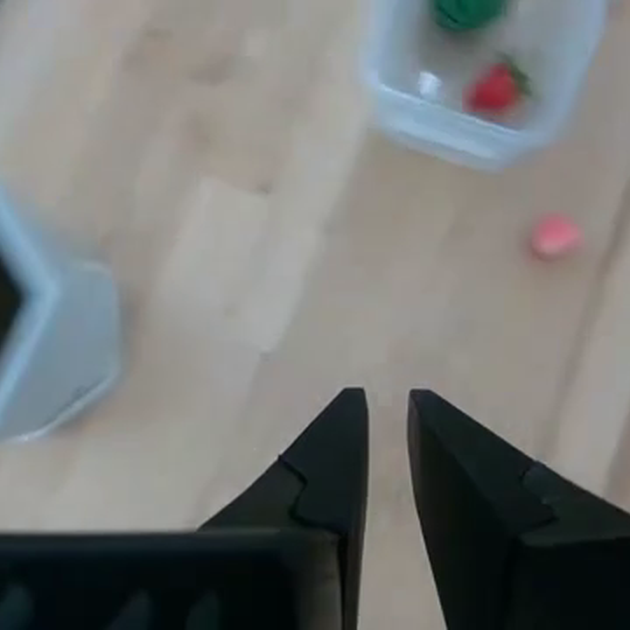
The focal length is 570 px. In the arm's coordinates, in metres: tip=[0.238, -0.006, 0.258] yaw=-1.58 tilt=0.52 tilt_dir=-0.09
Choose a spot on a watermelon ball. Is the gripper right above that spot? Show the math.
Watermelon ball: pixel (555, 233)
Where the gripper would land: (339, 417)
Offset right in the picture ≈ 0.142 m
Offset up in the picture ≈ 0.118 m
Picture right, in the arm's axes = (cos(yaw), sin(yaw)) = (cos(-1.58), sin(-1.58)) = (-0.009, -1.000)
Picture up, in the arm's axes = (-sin(yaw), cos(yaw)) = (1.000, -0.009)
Move = offset right × picture right + offset up × picture up = 0.142 × (-0.009, -1.000) + 0.118 × (1.000, -0.009) = (0.117, -0.143) m
New position = tip + move = (0.238, -0.006) + (0.117, -0.143) = (0.355, -0.149) m
Distance to move = √(0.117² + (-0.143)²) = 0.185 m
Lined up (within 0.02 m)? 0.185 ≥ 0.02, so no
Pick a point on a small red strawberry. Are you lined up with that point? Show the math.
Small red strawberry: pixel (501, 88)
Where the gripper would land: (339, 417)
Offset right in the picture ≈ 0.110 m
Offset up in the picture ≈ 0.219 m
Picture right, in the arm's axes = (cos(yaw), sin(yaw)) = (cos(-1.58), sin(-1.58)) = (-0.009, -1.000)
Picture up, in the arm's axes = (-sin(yaw), cos(yaw)) = (1.000, -0.009)
Move = offset right × picture right + offset up × picture up = 0.110 × (-0.009, -1.000) + 0.219 × (1.000, -0.009) = (0.218, -0.112) m
New position = tip + move = (0.238, -0.006) + (0.218, -0.112) = (0.456, -0.118) m
Distance to move = √(0.218² + (-0.112)²) = 0.245 m
Lined up (within 0.02 m)? 0.245 ≥ 0.02, so no
